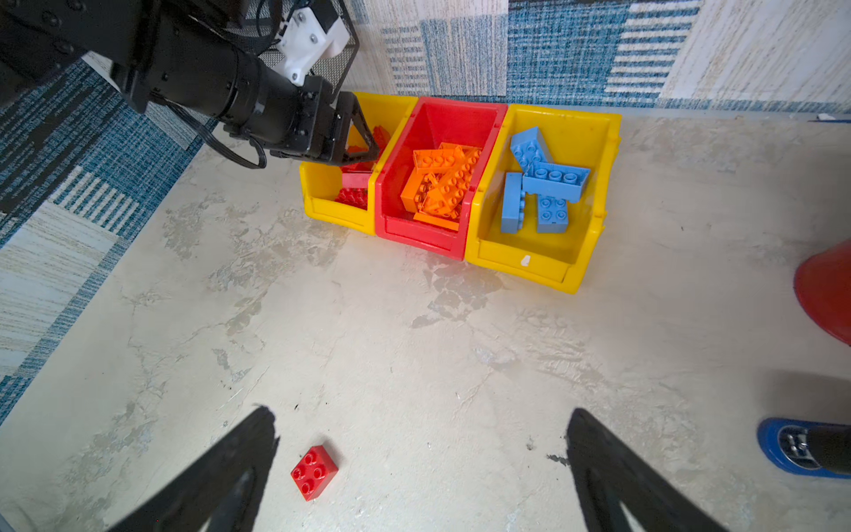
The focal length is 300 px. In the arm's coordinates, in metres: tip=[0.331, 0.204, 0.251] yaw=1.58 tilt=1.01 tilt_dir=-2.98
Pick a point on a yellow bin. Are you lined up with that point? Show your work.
Yellow bin: at (548, 259)
Going straight down, the gripper lands at: (474, 441)
Error right in the picture ≈ 0.093 m
Error up in the picture ≈ 0.149 m
Picture right, in the arm's axes = (cos(yaw), sin(yaw)) = (cos(1.58), sin(1.58)) = (-0.009, 1.000)
Picture up, in the arm's axes = (-sin(yaw), cos(yaw)) = (-1.000, -0.009)
Move = error right * picture right + error up * picture up = 0.093 * (-0.009, 1.000) + 0.149 * (-1.000, -0.009) = (-0.150, 0.092) m
Goal = tip + move = (0.331, 0.204) + (-0.150, 0.092) = (0.181, 0.296) m
Distance to move = sqrt((-0.150)^2 + 0.092^2) = 0.176 m
Lined up (within 0.02 m)? 0.176 >= 0.02, so no
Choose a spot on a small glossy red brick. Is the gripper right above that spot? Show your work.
Small glossy red brick: at (314, 471)
Going straight down, the gripper lands at: (474, 441)
Error right in the picture ≈ -0.155 m
Error up in the picture ≈ -0.023 m
Picture right, in the arm's axes = (cos(yaw), sin(yaw)) = (cos(1.58), sin(1.58)) = (-0.009, 1.000)
Picture up, in the arm's axes = (-sin(yaw), cos(yaw)) = (-1.000, -0.009)
Move = error right * picture right + error up * picture up = -0.155 * (-0.009, 1.000) + (-0.023) * (-1.000, -0.009) = (0.024, -0.155) m
Goal = tip + move = (0.331, 0.204) + (0.024, -0.155) = (0.355, 0.049) m
Distance to move = sqrt(0.024^2 + (-0.155)^2) = 0.157 m
Lined up (within 0.02 m)? 0.157 >= 0.02, so no
